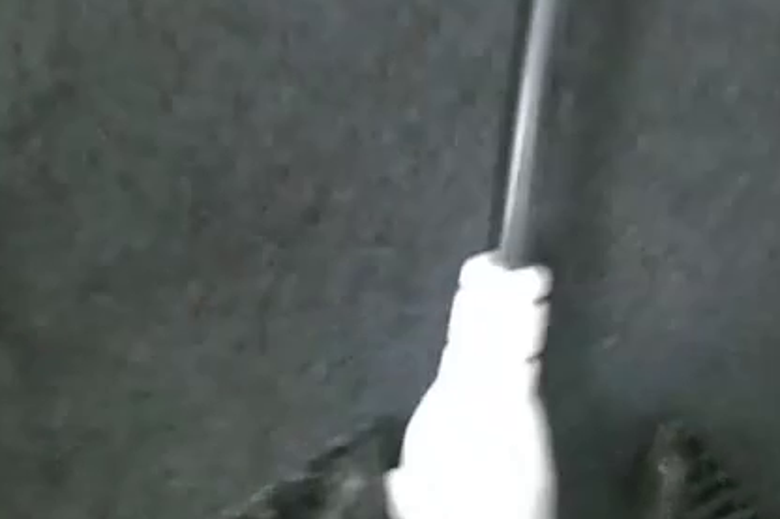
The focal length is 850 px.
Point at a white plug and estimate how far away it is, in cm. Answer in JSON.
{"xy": [471, 488], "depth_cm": 11.4}
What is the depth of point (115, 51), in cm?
10.5
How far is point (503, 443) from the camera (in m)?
0.113
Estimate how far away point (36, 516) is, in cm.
12.5
